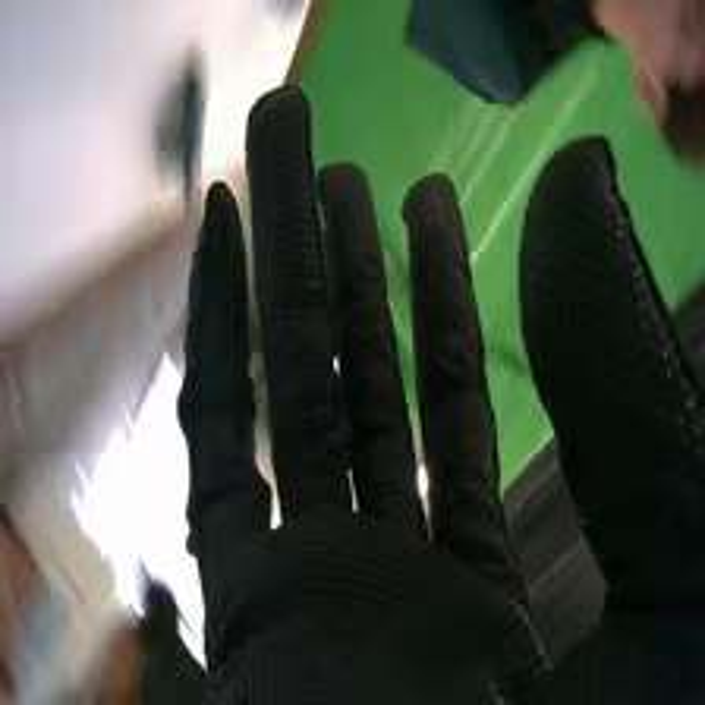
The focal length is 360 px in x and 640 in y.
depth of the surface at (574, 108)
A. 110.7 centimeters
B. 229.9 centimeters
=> A. 110.7 centimeters
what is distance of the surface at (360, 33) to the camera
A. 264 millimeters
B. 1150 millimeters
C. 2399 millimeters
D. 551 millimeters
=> B. 1150 millimeters
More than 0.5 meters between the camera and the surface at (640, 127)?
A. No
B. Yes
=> B. Yes
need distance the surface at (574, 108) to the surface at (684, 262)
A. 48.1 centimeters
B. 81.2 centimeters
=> A. 48.1 centimeters
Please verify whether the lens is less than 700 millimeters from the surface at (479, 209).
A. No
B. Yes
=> A. No
